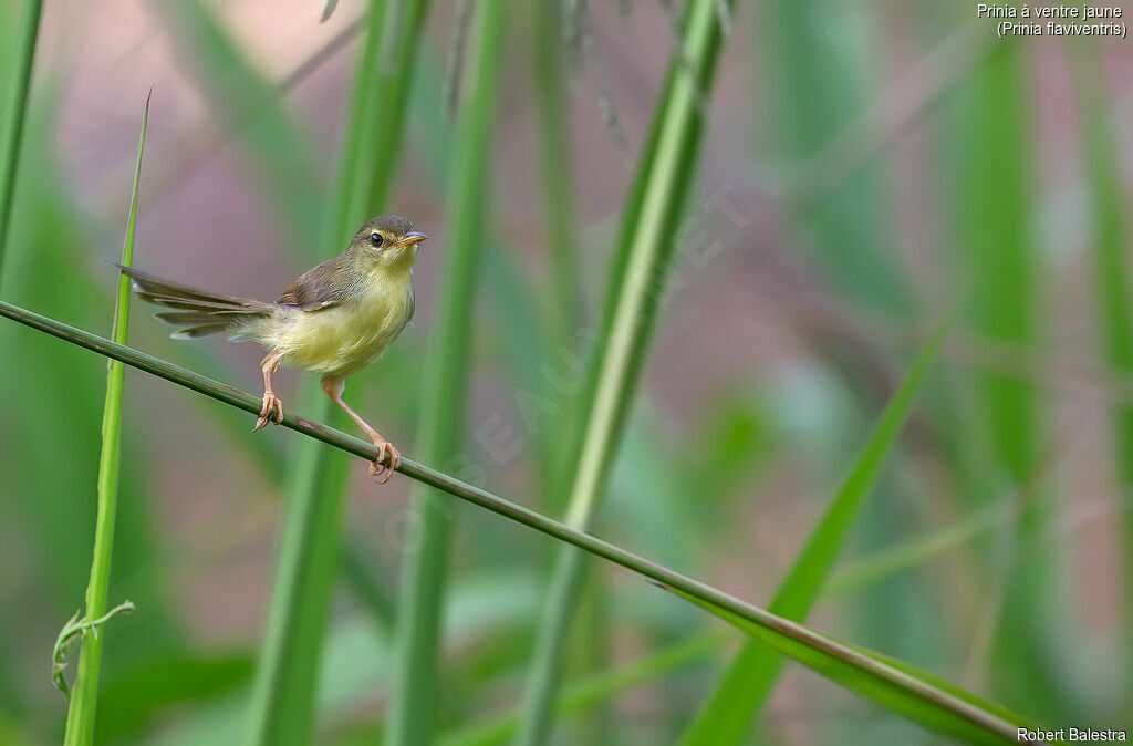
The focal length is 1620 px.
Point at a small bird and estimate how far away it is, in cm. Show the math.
Position in the image: (312, 318)
Edges: (157, 318), (412, 309)
Apparent size = sqrt((412 - 157)**2 + (318 - 309)**2) = 255 px
Physical size ~ 8.0 cm
Depth = focal length * physical size / apparent size = 1620 * 8.0 / 255 = 50.8 cm
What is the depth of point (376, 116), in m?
0.705
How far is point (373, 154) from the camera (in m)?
0.691
